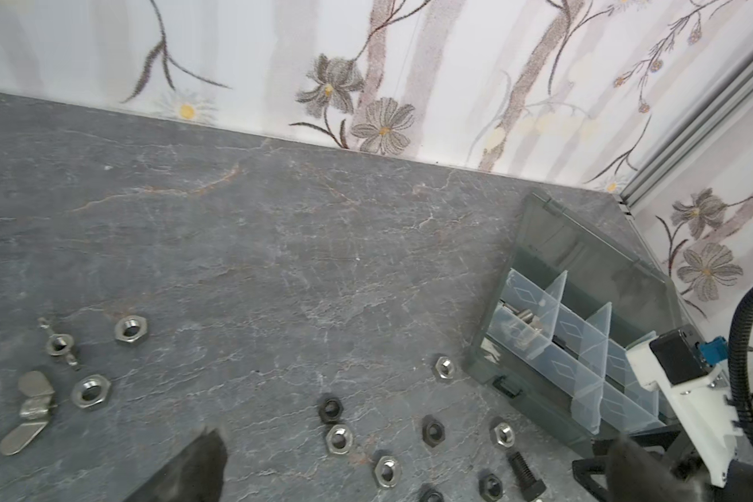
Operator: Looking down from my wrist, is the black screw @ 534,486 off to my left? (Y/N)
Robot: N
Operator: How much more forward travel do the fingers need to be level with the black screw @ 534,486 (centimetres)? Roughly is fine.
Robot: 17 centimetres
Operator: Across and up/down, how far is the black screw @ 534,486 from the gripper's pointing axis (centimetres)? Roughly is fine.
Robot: right 12 centimetres, down 29 centimetres
